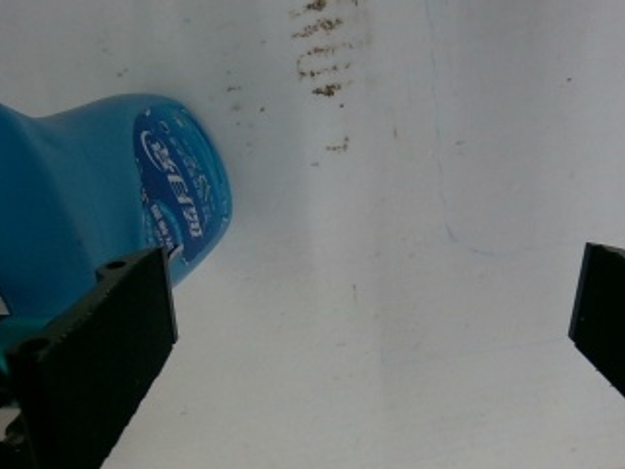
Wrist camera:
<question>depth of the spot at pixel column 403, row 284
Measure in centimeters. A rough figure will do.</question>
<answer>approx. 28 cm</answer>
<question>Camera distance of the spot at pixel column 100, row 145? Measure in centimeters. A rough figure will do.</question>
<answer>approx. 14 cm</answer>
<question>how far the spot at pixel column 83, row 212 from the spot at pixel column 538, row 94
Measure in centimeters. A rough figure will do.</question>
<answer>approx. 25 cm</answer>
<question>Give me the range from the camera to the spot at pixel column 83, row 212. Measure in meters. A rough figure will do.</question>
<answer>approx. 0.11 m</answer>
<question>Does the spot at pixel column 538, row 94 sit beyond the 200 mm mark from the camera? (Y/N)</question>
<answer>Y</answer>
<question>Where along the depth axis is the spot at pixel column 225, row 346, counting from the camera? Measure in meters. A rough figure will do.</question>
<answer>approx. 0.30 m</answer>
